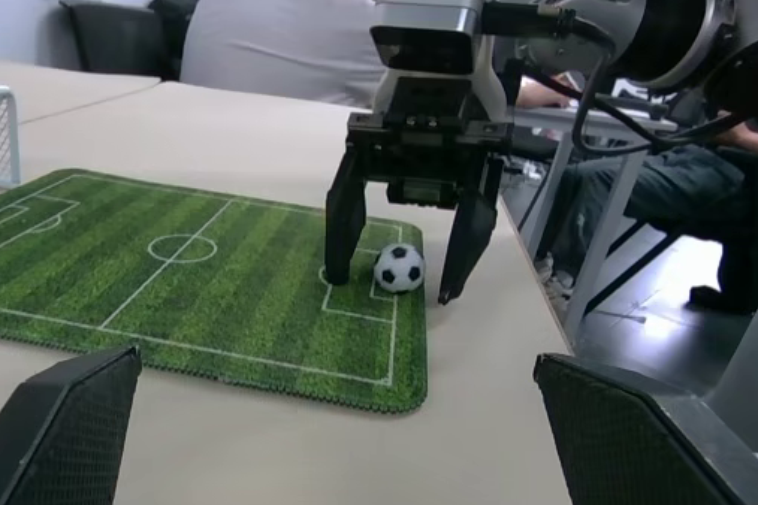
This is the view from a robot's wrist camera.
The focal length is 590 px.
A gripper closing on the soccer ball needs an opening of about 2.3 cm.
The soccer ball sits 27.2 cm from the camera.
